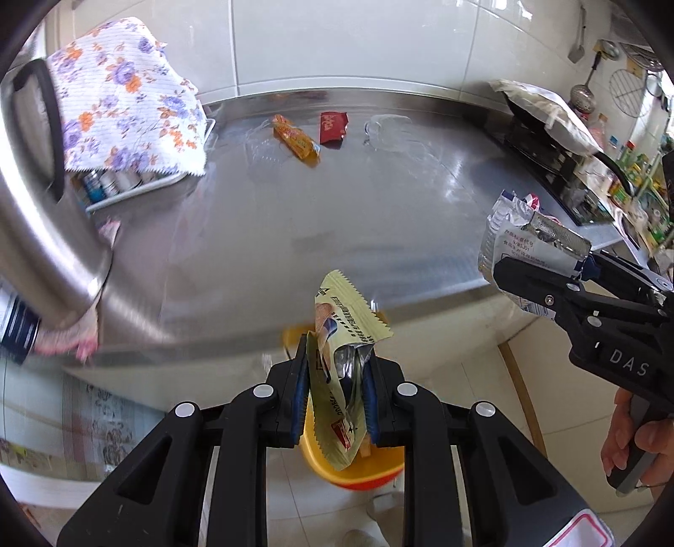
**Question:** Of the surface at [300, 72] and the surface at [520, 284], which is a longer way from the camera?
**Answer:** The surface at [300, 72].

**Question:** Tell me: the surface at [505, 102] or the surface at [472, 415], which is nearer the camera?
**Answer:** The surface at [472, 415].

**Question:** Would you say the surface at [190, 274] or the surface at [427, 108] is farther from the camera?
**Answer:** The surface at [427, 108].

**Question:** The surface at [505, 102] to the surface at [190, 274], how far? Answer in mm. No need to be exact.
**Answer:** About 940mm.

**Question:** In three-dimensional space, how far apart are the surface at [520, 284] and the surface at [427, 108]? Answer in mm. No need to be exact.
**Answer:** About 658mm.

